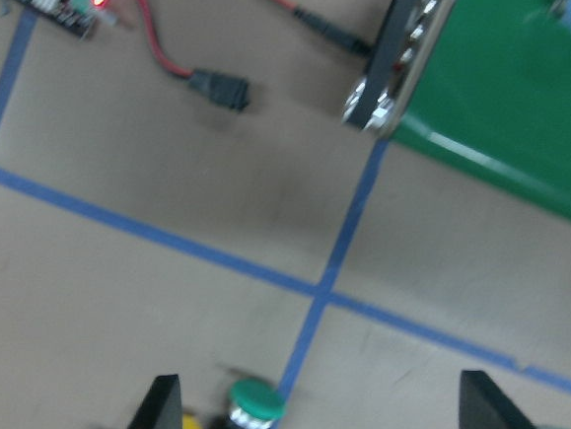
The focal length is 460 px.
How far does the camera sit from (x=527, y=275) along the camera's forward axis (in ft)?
1.07

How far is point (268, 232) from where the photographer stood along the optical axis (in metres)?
0.31

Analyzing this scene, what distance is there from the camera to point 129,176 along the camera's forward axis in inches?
11.79

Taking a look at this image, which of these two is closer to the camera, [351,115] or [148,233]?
[351,115]

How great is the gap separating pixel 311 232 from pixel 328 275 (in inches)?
1.29

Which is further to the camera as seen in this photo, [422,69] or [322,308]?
[322,308]

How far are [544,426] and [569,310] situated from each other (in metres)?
0.09

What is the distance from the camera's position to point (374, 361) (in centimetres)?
32.3

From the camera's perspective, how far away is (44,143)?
0.29 m

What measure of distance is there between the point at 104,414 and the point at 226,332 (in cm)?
10.0

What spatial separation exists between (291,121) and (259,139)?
2.4 cm

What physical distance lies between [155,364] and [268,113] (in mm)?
186

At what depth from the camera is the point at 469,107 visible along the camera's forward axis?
239 millimetres

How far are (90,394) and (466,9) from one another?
32.9 centimetres

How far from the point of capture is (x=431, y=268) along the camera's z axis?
0.32 metres

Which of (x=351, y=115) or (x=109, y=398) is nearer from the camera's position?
(x=351, y=115)

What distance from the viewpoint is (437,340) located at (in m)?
0.33

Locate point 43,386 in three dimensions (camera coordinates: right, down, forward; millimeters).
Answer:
(-163, 116, 305)

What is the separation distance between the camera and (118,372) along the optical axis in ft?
1.01

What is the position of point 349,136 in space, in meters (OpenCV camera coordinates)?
(0.043, -0.052, 0.309)

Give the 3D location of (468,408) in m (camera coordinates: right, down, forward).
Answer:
(0.055, 0.059, 0.138)
